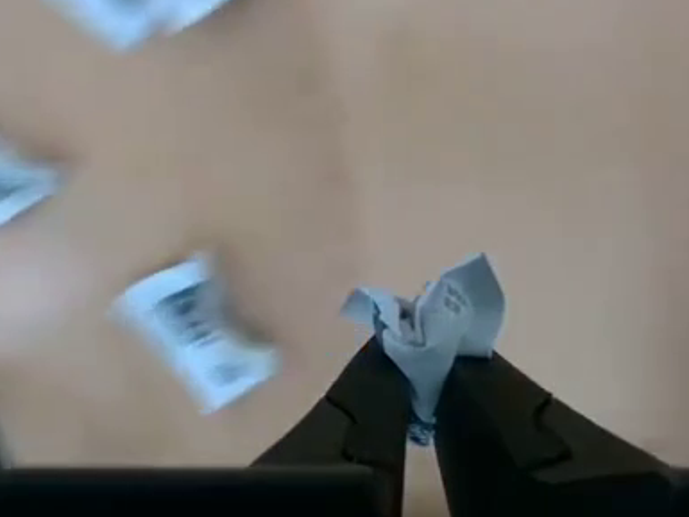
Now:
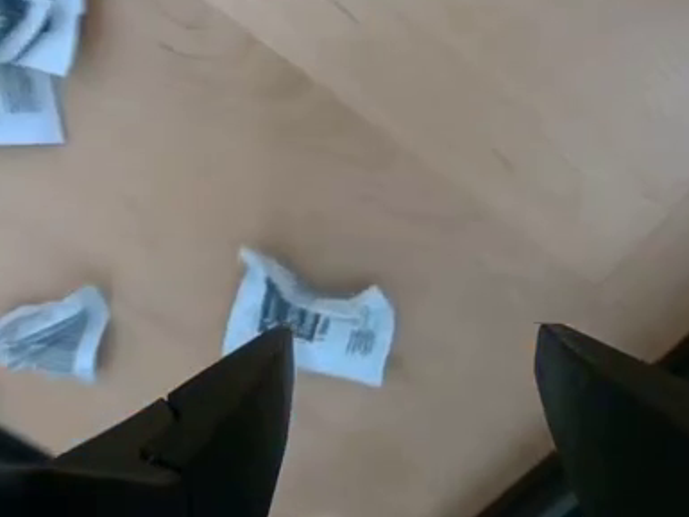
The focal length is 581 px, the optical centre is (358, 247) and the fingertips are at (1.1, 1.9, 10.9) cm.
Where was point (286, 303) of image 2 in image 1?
[193, 308]
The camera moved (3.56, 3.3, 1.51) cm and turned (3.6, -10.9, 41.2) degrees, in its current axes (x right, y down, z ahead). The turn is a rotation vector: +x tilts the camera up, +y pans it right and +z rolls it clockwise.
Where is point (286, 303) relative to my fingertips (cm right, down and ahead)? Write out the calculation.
Same point in image 1: (193, 308)
Lens distortion: small
Corrected for the turn = (193, 308) rotated by (-3.6, 10.9, -41.2) degrees = (389, 395)
Shift in x = 389 - 286 = 103 px
Pixels from centre = 389 - 358 = 31 px
Depth = (focal length * move right - pixels from centre * move ahead) / shift = (581 * 3.56 - 31 * 1.51) / 103 = (2068.36 - 46.81) / 103 = 2021.55 / 103 = 19.6 cm
Right of the camera = (x - centre x) * depth / focal length = (286 - 358) * 19.6 / 581 = -2.4 cm
Down from the camera = (y - centre y) * depth / focal length = (303 - 247) * 19.6 / 581 = 1.9 cm
Offset = (right, down, depth) - fingertips = (-2.4, 1.9, 19.6) - (1.1, 1.9, 10.9) = (-3.5, 0.0, 8.7) cm
Between the fingers? no
